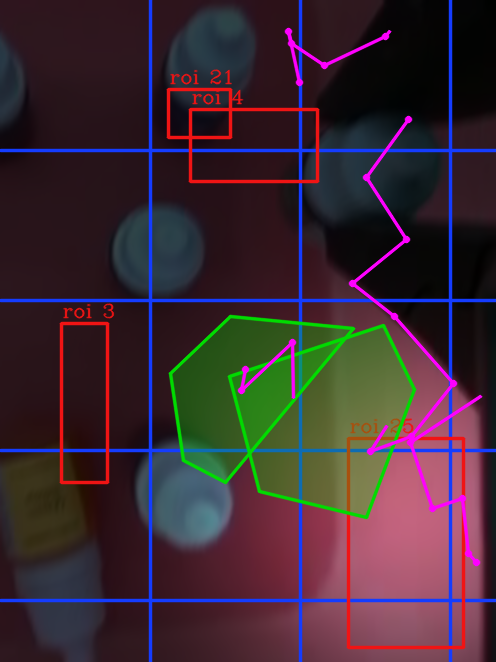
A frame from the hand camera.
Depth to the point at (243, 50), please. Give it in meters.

0.118

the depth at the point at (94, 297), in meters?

0.154

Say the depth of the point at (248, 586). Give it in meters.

0.165

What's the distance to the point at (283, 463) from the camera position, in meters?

0.166

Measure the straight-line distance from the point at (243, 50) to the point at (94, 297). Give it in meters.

0.067

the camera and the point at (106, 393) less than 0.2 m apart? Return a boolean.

true

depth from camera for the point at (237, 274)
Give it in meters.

0.162

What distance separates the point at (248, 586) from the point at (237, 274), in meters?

0.073

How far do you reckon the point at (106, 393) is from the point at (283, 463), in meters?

0.045

